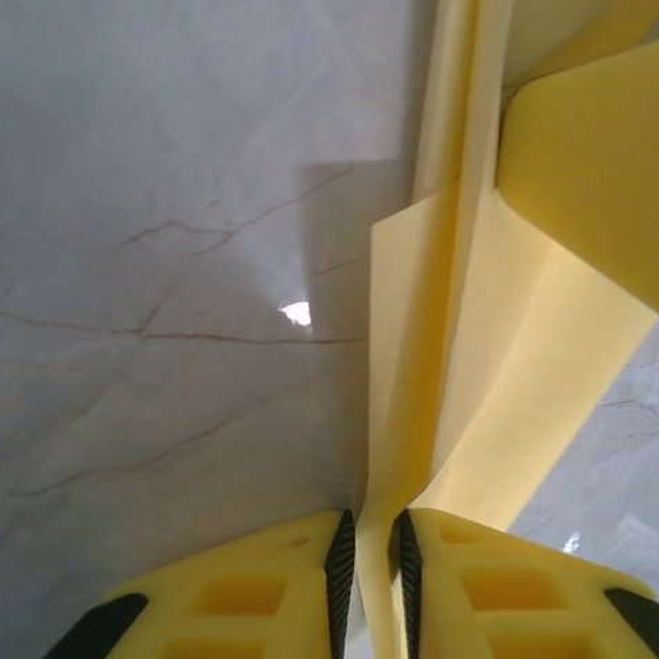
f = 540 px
Q1. Along the approach vector, what's the offset from the TCP to the sheet at column 411, row 330 in centimeters?
A1. About 0.6 cm, forward only.

Q2. wrist view, how much up or down to line the jaws with the sheet at column 411, row 330 in centimeters?
A2. Just 3.7 cm up.

Q3. Side offset from my fingertips to the sheet at column 411, row 330 in centimeters?
A3. Best guess: 0.6 cm right.

